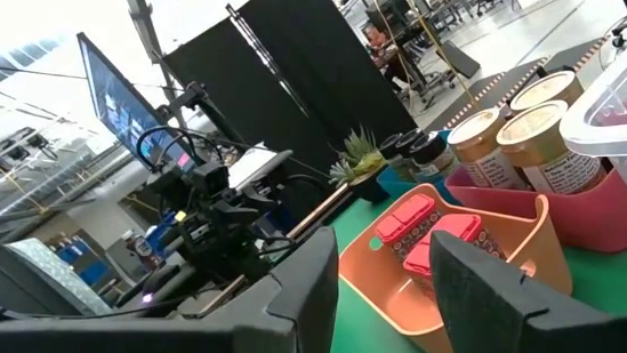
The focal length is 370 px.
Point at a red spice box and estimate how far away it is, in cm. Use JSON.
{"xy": [402, 229], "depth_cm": 37.1}
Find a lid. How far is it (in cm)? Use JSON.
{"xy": [541, 91], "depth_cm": 35.5}
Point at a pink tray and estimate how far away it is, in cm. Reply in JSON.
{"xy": [600, 218], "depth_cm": 29.3}
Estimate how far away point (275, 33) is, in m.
2.00
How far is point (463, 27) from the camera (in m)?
4.52
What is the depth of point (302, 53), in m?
2.04
